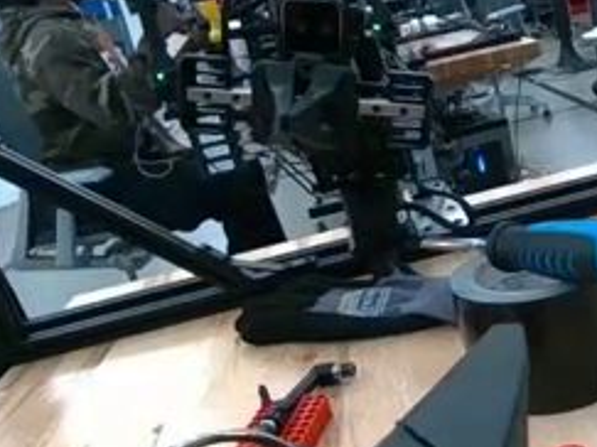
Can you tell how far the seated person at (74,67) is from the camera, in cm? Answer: 260.7 cm.
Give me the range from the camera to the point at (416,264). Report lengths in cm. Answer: 75.7 cm.
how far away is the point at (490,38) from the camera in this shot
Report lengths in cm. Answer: 237.6 cm.
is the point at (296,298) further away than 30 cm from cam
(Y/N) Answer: Y.
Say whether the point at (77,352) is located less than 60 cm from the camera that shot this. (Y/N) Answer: N.
